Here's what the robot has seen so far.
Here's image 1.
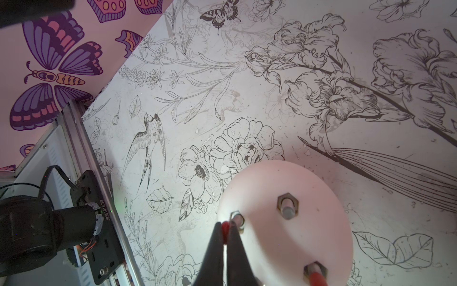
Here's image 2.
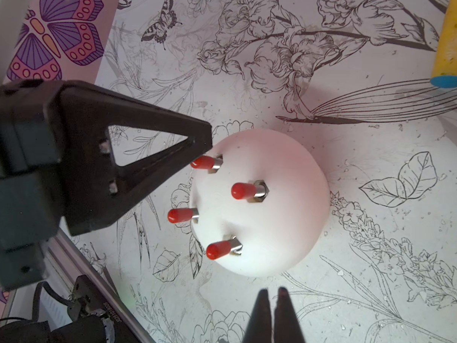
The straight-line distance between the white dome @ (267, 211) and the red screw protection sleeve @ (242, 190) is 2.9 cm.
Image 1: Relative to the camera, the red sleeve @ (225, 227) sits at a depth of 9.3 cm.
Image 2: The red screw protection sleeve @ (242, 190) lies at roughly 15.4 cm from the camera.
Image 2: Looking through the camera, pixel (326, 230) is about 24.9 cm away.
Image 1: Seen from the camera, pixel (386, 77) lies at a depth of 19.8 cm.
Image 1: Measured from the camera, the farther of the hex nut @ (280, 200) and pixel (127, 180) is pixel (127, 180).
